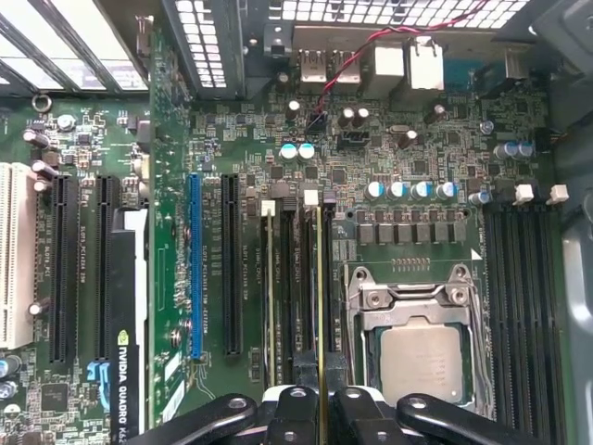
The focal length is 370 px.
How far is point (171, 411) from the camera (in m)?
0.135
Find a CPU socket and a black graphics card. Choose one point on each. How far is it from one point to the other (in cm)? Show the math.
CPU socket: pixel (421, 357), depth: about 18.8 cm
Black graphics card: pixel (124, 370), depth: about 11.6 cm
Gap across the image: about 12.1 cm
Depth gap = 18.8 - 11.6 = 7.2 cm
Distance = sqrt(gap across the image^2 + depth gap^2) = sqrt(12.1^2 + 7.2^2) = 14.1 cm
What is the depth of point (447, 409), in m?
0.104
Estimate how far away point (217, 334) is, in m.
0.186
